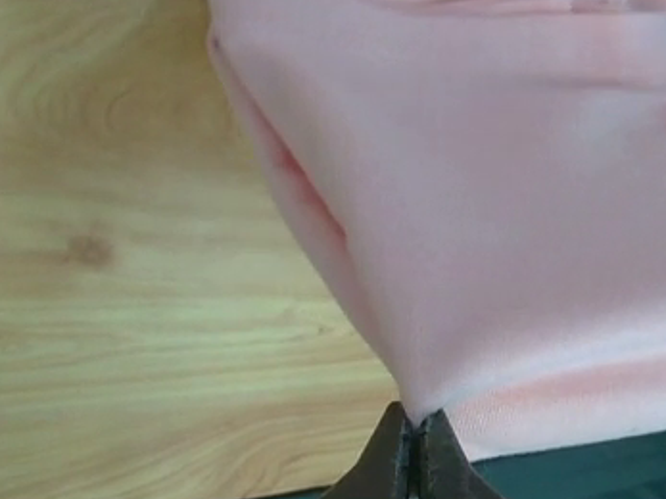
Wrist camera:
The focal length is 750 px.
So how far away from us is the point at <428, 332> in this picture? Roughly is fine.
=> 6 inches.
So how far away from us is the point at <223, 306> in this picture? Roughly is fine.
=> 12 inches.
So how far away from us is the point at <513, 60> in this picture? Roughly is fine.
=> 11 inches.
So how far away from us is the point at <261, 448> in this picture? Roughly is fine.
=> 13 inches.
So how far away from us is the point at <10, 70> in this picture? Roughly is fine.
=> 10 inches.
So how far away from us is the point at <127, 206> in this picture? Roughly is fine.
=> 11 inches.
